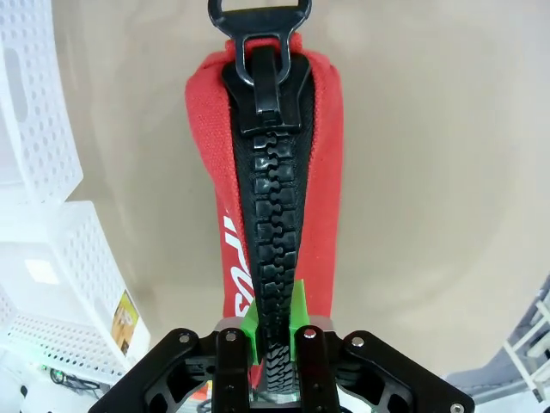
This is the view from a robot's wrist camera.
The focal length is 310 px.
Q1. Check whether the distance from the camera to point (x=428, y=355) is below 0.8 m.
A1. yes

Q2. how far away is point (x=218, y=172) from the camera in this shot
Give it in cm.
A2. about 10.5 cm

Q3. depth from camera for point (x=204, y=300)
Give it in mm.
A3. about 300 mm

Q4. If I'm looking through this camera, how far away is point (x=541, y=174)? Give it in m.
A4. about 0.209 m

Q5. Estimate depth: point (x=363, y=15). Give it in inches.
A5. about 6.4 in

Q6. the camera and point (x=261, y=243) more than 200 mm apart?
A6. no

